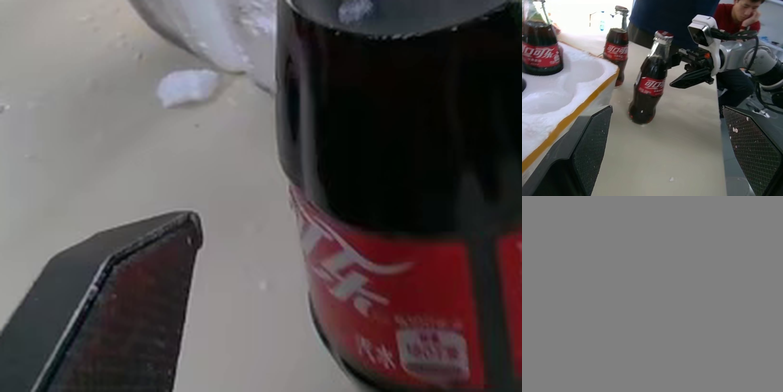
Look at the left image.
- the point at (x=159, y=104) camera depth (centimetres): 32.0
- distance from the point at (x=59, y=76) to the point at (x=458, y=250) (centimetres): 28.9
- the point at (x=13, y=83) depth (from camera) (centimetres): 36.5
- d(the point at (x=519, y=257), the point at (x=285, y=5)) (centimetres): 4.8
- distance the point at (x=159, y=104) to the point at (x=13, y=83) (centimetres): 8.6
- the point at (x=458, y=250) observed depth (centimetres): 10.2
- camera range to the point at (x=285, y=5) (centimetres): 10.6
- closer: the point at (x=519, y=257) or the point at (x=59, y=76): point at (x=519, y=257)
